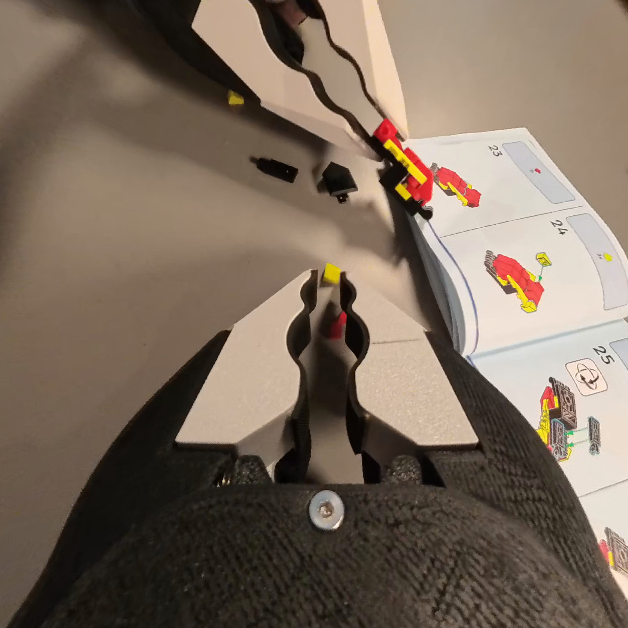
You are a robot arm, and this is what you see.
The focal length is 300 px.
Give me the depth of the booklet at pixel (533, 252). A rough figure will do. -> 14 centimetres.
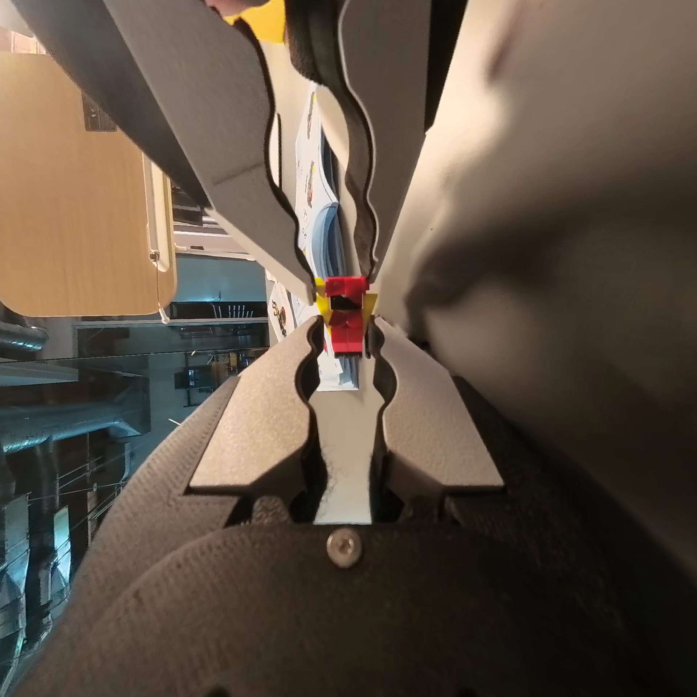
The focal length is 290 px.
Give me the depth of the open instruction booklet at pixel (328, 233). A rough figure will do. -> 21 centimetres.
